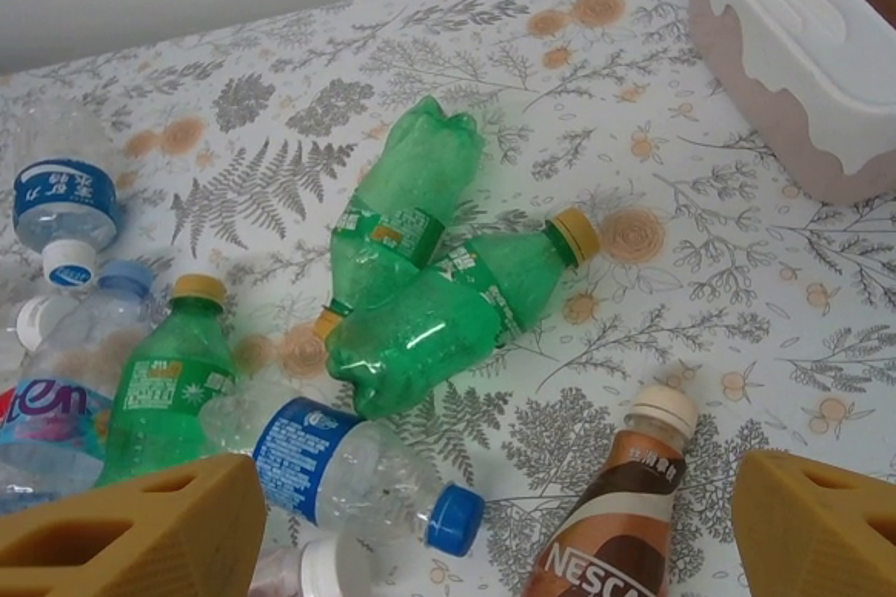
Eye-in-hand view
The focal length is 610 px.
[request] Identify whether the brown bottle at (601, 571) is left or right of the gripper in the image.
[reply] right
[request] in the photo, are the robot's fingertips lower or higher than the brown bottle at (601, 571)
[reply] higher
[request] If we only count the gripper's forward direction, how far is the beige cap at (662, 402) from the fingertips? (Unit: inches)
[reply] roughly 6.4 inches
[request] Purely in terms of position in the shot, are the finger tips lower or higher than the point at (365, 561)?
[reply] higher
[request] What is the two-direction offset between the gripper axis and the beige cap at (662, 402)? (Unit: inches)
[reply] 3.2 inches right, 4.6 inches down
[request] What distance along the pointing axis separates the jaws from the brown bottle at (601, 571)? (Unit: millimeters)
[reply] roughly 93 millimeters
